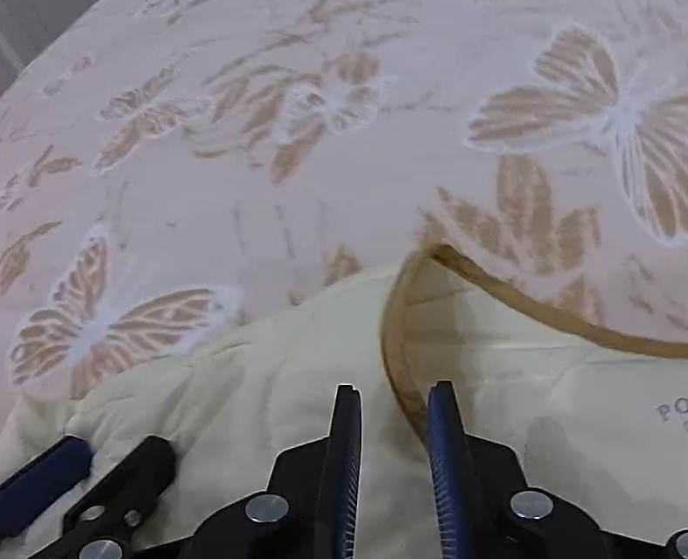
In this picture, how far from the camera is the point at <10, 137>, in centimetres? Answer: 43.8 centimetres
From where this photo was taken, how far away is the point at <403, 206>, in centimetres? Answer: 22.5 centimetres
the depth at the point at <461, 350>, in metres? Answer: 0.158 metres
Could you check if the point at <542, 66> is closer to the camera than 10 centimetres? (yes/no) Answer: no
